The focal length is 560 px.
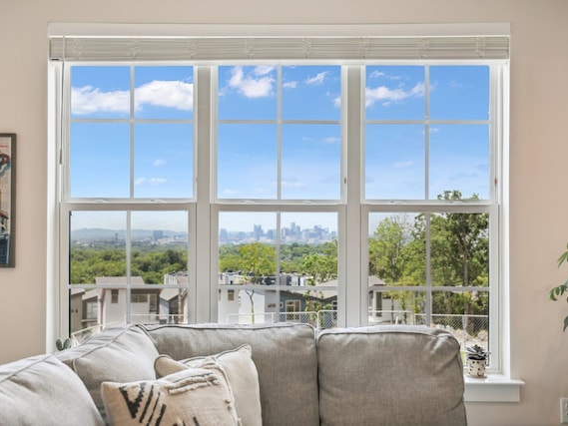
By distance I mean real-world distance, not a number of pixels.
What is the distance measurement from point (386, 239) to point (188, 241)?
3.43 feet

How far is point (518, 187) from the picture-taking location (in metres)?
2.83

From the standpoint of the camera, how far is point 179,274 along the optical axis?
296cm

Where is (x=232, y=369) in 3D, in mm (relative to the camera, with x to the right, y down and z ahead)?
(-189, 569, 2034)

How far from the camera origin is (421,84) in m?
2.96

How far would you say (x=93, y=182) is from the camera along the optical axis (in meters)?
2.95

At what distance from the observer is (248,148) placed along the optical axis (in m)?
2.96

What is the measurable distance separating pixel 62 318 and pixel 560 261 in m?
2.52

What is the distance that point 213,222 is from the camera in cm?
294

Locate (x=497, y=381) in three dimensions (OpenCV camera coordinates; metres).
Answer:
(1.06, 0.84, 2.78)

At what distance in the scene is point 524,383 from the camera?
2772 millimetres

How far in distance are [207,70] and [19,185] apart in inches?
44.2

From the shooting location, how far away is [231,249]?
2.96 metres

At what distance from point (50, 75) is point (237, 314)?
1563mm

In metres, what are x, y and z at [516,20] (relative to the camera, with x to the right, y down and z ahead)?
(1.18, -0.98, 2.84)

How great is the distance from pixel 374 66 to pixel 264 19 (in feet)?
2.07

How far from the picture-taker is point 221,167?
2.96 m

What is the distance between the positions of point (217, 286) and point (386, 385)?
1094mm
